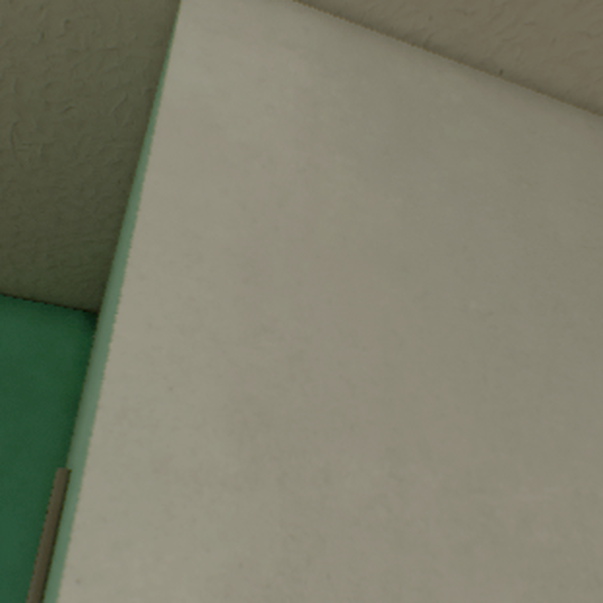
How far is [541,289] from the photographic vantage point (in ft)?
2.78

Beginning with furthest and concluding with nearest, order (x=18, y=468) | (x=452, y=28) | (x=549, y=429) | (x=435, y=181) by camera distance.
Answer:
1. (x=18, y=468)
2. (x=452, y=28)
3. (x=435, y=181)
4. (x=549, y=429)

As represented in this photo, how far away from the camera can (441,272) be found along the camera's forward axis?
791 mm

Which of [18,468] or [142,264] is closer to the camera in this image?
[142,264]

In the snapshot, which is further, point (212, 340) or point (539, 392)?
point (539, 392)

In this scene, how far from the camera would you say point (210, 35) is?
0.82 metres

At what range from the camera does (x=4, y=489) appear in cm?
159

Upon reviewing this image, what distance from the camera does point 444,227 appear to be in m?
0.83

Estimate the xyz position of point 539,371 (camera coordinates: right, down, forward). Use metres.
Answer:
(0.30, 0.09, 0.78)

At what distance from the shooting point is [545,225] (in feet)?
2.99

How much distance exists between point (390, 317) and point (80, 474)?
373mm

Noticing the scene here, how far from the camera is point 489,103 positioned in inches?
39.1

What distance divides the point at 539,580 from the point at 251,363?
375 mm

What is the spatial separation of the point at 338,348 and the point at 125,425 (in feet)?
0.79

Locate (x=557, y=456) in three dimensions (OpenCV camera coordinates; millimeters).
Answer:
(300, 180, 732)

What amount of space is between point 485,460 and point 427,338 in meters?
0.15

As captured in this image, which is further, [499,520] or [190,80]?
[190,80]

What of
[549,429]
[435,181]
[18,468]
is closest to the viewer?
[549,429]

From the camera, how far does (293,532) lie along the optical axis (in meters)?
0.58

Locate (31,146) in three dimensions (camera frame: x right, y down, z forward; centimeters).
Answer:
(-54, -31, 123)

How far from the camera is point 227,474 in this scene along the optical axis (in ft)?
1.90

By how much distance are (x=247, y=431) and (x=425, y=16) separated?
0.70m

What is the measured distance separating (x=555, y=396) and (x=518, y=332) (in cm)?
9
